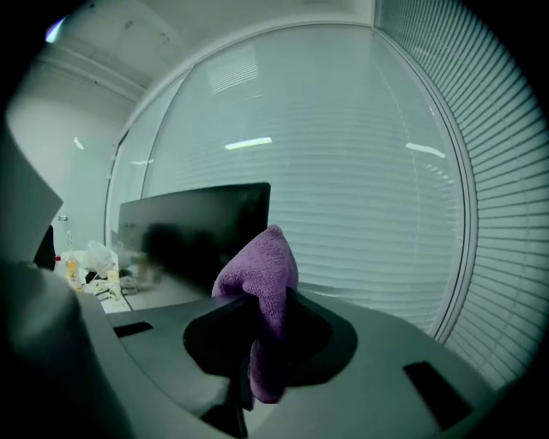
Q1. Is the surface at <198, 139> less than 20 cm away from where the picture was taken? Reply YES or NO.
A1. NO.

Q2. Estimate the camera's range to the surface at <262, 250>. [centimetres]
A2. 10.1

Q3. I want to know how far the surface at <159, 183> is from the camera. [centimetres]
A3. 46.7

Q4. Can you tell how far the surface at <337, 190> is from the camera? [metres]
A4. 0.249

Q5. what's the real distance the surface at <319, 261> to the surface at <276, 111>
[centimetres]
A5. 39.9

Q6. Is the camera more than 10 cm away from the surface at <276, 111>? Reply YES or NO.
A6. YES.

